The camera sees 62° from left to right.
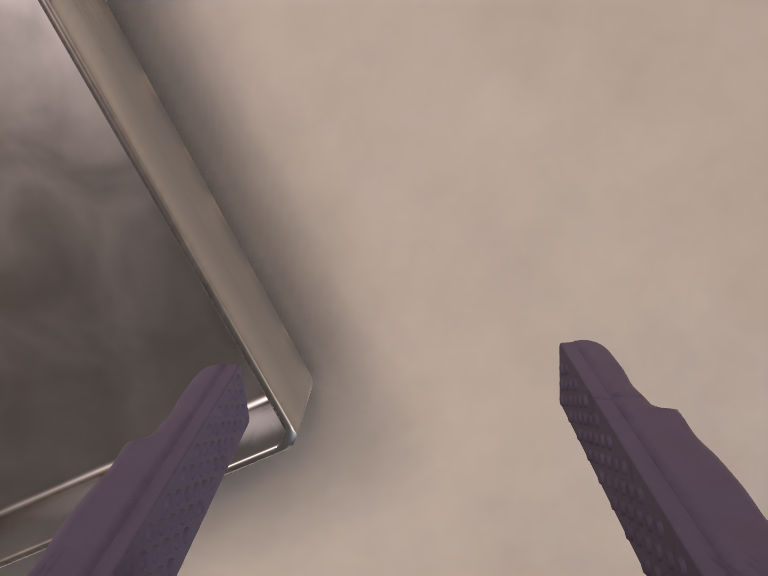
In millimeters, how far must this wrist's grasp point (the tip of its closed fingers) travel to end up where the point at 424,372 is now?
182

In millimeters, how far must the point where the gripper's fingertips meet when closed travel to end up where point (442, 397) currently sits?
189

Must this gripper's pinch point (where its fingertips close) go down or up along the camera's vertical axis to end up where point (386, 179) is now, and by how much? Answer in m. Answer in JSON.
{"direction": "up", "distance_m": 0.078}

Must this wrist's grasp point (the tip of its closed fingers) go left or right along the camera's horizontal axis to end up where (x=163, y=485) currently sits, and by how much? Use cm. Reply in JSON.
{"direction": "left", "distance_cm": 4.4}

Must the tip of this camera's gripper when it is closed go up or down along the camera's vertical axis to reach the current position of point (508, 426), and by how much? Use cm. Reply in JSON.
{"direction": "down", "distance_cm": 5.2}

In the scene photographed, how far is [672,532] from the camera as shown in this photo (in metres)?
0.09

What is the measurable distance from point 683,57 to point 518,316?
14.4 cm

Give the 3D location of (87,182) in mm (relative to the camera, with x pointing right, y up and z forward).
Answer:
(-147, 52, 318)

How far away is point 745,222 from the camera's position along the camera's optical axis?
12.49 inches

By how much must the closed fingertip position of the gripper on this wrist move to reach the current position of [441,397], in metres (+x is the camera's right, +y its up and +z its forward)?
(0.027, -0.035, 0.184)

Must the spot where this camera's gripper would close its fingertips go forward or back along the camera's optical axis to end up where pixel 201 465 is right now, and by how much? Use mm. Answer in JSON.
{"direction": "back", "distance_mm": 36}

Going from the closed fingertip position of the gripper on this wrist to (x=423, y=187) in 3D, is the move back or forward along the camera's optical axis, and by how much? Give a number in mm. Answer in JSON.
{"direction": "forward", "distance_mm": 151}

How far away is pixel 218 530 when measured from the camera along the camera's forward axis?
14.98 inches

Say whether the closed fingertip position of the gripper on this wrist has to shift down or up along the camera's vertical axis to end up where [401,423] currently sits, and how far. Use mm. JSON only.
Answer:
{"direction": "down", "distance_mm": 51}

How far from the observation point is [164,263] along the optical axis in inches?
12.94

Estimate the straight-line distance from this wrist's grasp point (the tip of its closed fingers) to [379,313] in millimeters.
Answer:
171

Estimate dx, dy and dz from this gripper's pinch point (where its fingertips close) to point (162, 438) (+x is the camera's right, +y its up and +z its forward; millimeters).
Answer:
(-49, -6, -38)

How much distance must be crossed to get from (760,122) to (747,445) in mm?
174

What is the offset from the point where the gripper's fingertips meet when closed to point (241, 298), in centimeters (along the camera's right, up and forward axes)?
(-7.0, 2.0, 13.0)

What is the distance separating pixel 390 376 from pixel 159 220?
144mm
